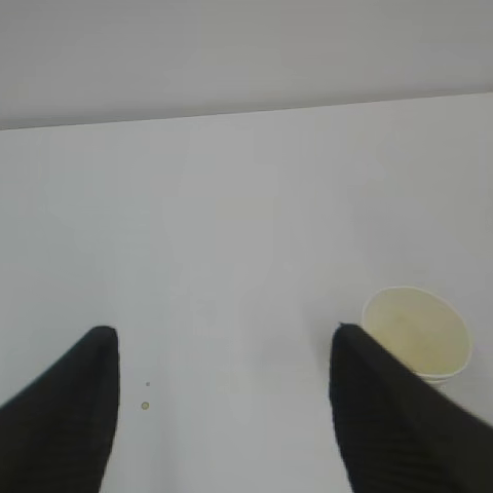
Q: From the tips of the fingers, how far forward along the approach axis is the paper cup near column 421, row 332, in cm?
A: 22.6 cm
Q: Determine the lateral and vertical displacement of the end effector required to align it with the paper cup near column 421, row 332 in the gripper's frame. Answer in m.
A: 0.150 m to the right, then 0.134 m down
